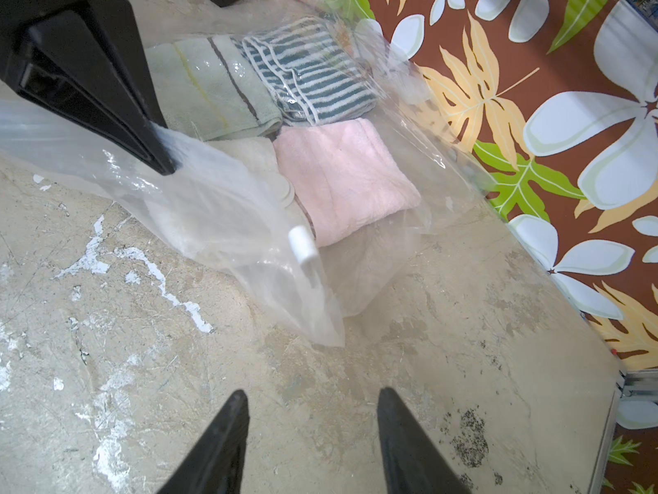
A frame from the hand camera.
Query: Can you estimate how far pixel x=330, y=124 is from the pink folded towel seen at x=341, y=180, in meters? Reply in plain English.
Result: Straight-line distance, the pink folded towel seen at x=341, y=180 to pixel x=330, y=124: 0.093 m.
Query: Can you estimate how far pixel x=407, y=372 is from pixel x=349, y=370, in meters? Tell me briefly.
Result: Straight-line distance, pixel x=349, y=370 to pixel x=407, y=372: 0.078 m.
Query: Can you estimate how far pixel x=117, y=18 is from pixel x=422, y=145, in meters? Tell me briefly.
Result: Straight-line distance, pixel x=422, y=145 to pixel x=117, y=18: 0.506 m.
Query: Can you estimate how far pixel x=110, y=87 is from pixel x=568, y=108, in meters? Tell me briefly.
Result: Straight-line distance, pixel x=568, y=108 to pixel x=110, y=87: 0.579 m.
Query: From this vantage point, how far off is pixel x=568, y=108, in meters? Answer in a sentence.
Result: Along the camera's viewing axis, pixel x=568, y=108 is 0.443 m out.
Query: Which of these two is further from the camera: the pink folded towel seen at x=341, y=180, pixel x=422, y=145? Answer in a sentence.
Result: Between the pink folded towel seen at x=341, y=180 and pixel x=422, y=145, the more distant from the lens is pixel x=422, y=145.
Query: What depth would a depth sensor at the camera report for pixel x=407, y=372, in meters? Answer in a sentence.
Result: In camera coordinates, pixel x=407, y=372 has a depth of 0.345 m.
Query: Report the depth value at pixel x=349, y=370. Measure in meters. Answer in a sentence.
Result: Seen from the camera, pixel x=349, y=370 lies at a depth of 0.318 m.
